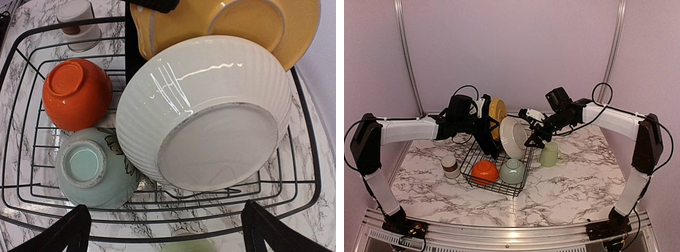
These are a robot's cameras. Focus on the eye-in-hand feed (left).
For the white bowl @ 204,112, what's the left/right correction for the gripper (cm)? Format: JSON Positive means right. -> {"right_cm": 2.6}
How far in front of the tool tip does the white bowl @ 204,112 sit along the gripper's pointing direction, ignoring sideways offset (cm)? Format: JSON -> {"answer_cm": 5.3}
